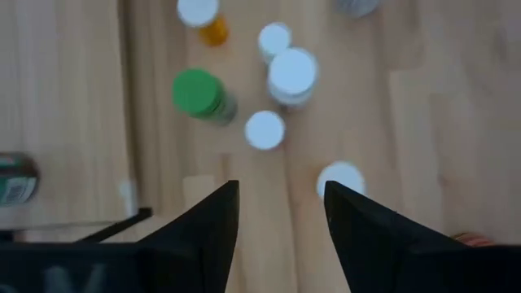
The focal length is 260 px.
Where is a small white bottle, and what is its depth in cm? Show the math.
Position in the image: (275, 32)
Opposite edges: (260, 51), (288, 27)
Apparent size = sqrt((288 - 260)**2 + (51 - 27)**2) = 37 px
Actual size ~ 3.8 cm
Distance = focal length * actual size / apparent size = 260 * 3.8 / 37 = 26.7 cm
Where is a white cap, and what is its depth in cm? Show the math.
Position in the image: (264, 129)
Opposite edges: (250, 145), (279, 116)
Apparent size = sqrt((279 - 250)**2 + (145 - 116)**2) = 41 px
Actual size ~ 4.0 cm
Distance = focal length * actual size / apparent size = 260 * 4.0 / 41 = 25.4 cm
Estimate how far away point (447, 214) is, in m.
0.321
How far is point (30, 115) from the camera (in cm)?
31.6
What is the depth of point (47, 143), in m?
0.313
